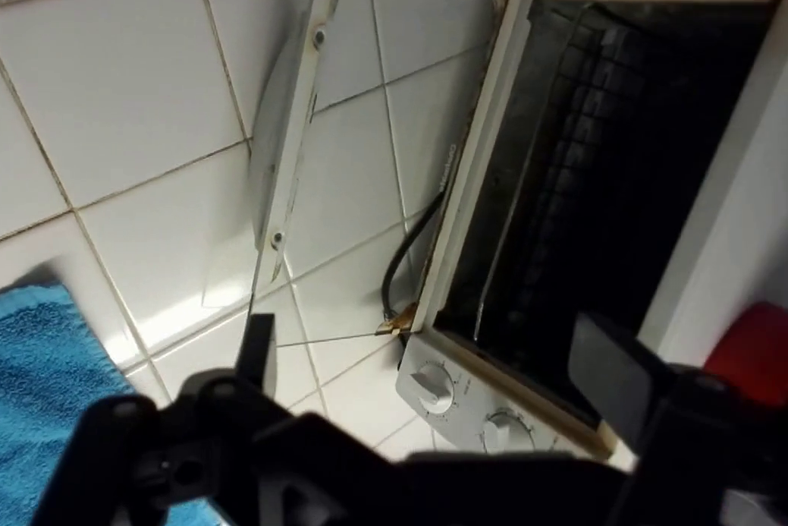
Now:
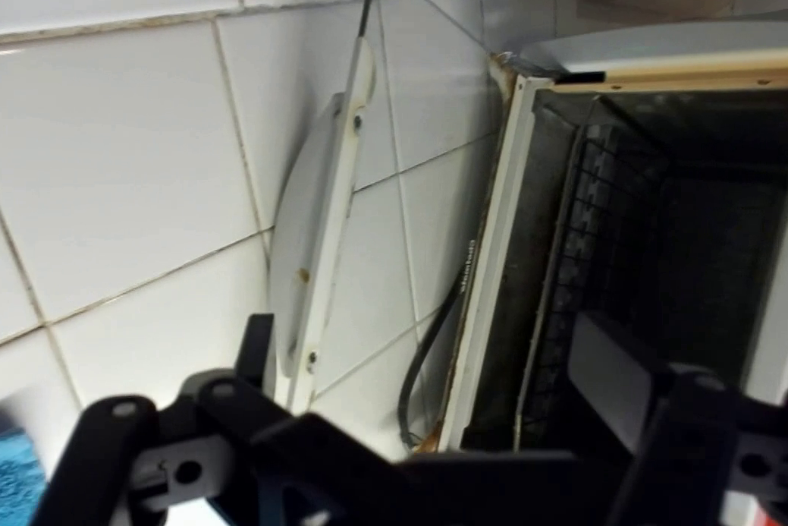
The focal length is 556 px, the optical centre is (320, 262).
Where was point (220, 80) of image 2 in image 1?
[201, 12]
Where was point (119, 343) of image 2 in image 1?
[129, 225]
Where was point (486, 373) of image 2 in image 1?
[470, 265]
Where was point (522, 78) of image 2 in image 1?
out of view
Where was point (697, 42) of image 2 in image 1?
out of view
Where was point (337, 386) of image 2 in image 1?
[318, 270]
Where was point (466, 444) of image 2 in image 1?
[439, 325]
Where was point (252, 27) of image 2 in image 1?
out of view
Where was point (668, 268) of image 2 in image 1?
[682, 176]
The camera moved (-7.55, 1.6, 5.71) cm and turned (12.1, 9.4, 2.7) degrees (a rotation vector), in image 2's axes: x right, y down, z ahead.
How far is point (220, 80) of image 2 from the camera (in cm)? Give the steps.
Same point in image 1: (201, 12)
Lens distortion: small
Without the rotation = (201, 12) rotated by (-12.1, -9.4, -2.7) degrees = (104, 142)
Parallax in x = 104 − 220 = -116 px
Pixels from centre = 104 − 320 = -216 px
Depth = (focal length × move right − pixels from centre × move ahead) / parallax = (556 × (-7.55) − (-216) × 5.71) / (-116) = (-4197.8 − (-1233.36)) / (-116) = -2964.44 / (-116) = 25.6 cm
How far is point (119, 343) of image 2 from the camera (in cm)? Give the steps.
Same point in image 1: (129, 225)
Lens distortion: small
Without the rotation = (129, 225) rotated by (-12.1, -9.4, -2.7) degrees = (18, 357)
Parallax in x = 18 − 119 = -101 px
Pixels from centre = 18 − 320 = -302 px
Depth = (focal length × move right − pixels from centre × move ahead) / parallax = (556 × (-7.55) − (-302) × 5.71) / (-101) = (-4197.8 − (-1724.42)) / (-101) = -2473.38 / (-101) = 24.5 cm
